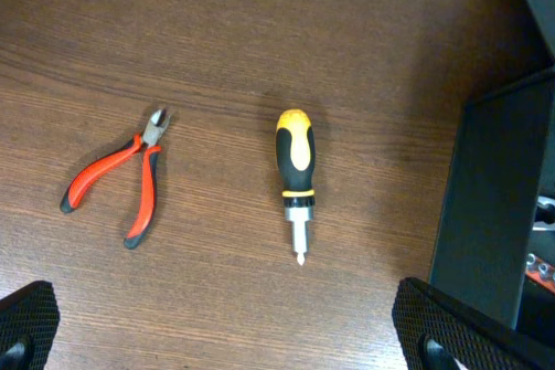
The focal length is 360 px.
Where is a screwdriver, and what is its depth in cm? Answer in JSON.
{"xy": [295, 130], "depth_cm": 26.7}
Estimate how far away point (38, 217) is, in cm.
28.3
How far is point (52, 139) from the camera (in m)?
0.289
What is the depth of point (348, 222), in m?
0.295
